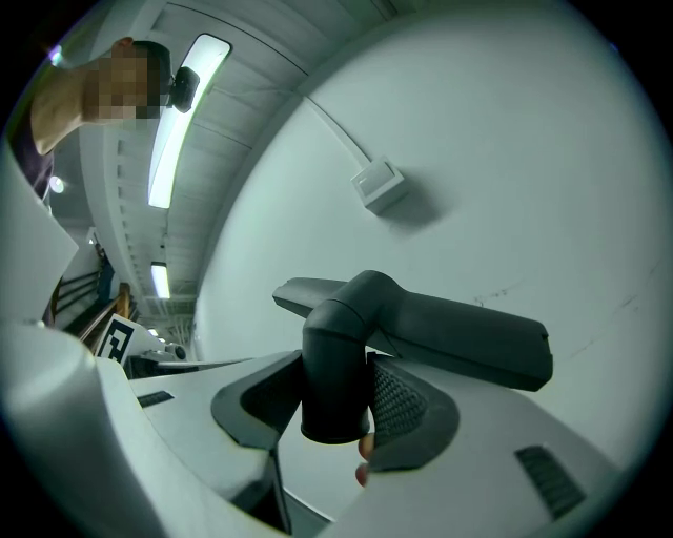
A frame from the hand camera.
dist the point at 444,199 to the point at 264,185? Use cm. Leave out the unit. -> 77
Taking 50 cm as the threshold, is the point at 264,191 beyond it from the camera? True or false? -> True
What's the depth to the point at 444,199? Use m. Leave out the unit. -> 0.23
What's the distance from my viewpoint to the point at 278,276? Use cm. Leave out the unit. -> 52
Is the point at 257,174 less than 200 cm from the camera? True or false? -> True
